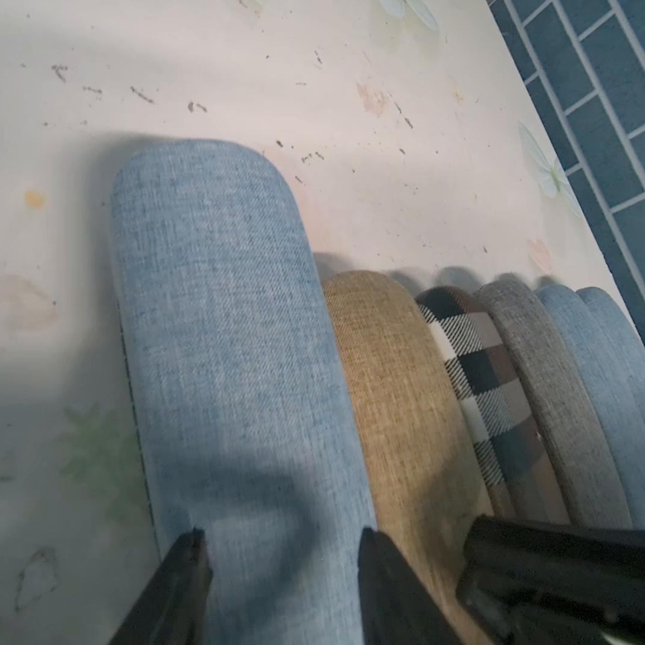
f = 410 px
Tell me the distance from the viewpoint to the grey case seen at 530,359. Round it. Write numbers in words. Twenty centimetres
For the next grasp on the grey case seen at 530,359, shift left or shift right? Right
